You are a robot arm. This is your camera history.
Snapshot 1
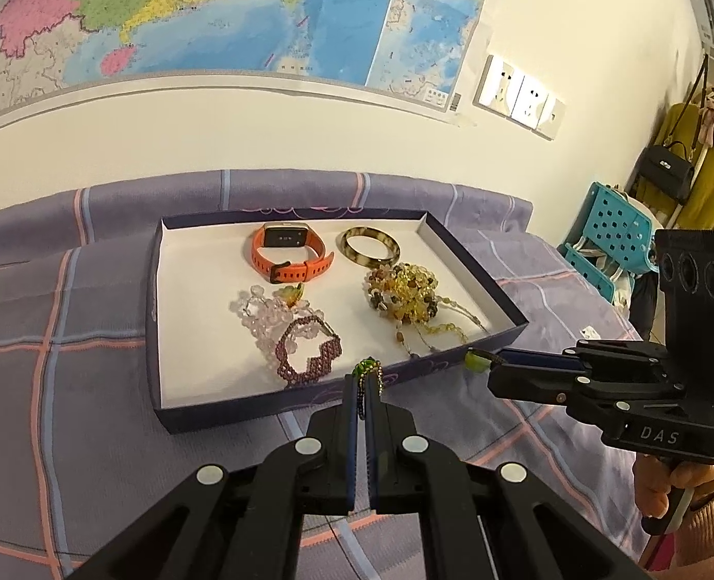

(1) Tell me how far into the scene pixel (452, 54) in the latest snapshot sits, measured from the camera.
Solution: 12.7 inches.
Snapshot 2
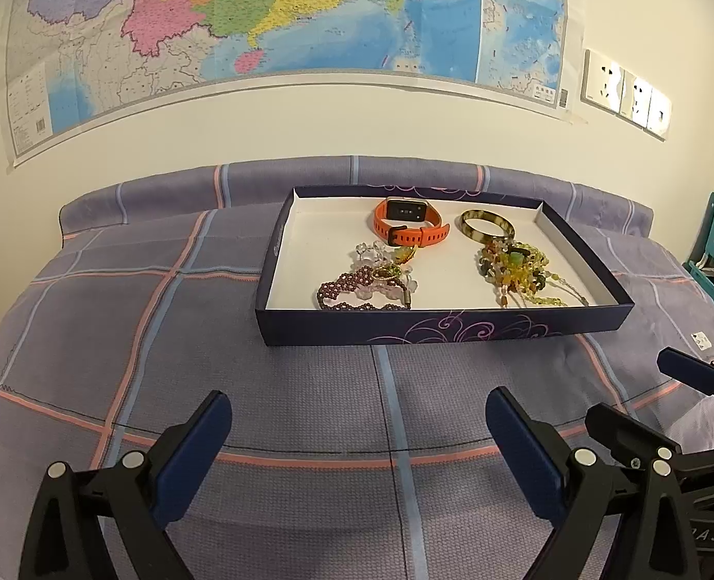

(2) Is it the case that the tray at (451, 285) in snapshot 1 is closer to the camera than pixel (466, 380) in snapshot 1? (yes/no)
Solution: No.
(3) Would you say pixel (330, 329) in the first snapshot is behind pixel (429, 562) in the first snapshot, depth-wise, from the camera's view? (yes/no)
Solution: Yes.
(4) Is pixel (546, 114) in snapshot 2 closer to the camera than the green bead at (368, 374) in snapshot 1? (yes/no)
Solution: No.
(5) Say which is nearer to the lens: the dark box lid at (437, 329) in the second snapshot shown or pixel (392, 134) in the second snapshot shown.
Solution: The dark box lid at (437, 329) in the second snapshot shown.
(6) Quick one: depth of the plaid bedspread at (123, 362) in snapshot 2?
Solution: 6.8 inches.
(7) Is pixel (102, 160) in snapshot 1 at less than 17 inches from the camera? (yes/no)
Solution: Yes.
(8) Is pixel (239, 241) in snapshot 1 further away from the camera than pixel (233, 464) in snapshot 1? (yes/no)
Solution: Yes.
